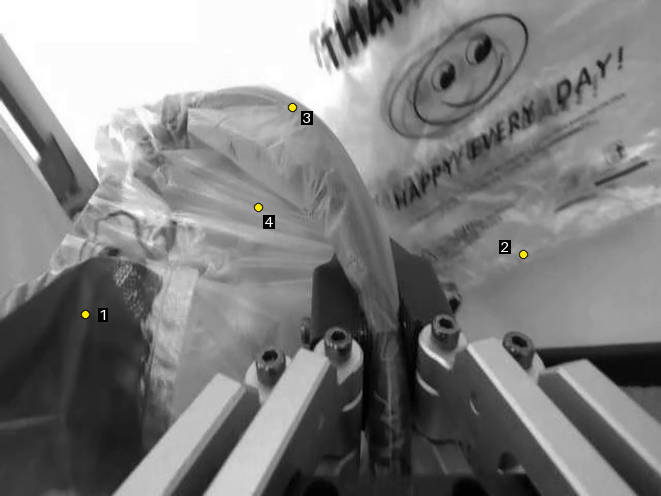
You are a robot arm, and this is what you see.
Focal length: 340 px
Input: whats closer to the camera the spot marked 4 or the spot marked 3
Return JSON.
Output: {"answer": "spot marked 3"}
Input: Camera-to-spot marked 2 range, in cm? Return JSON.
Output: {"answer_cm": 34.9}
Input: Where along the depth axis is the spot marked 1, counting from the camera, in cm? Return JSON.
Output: {"answer_cm": 15.3}
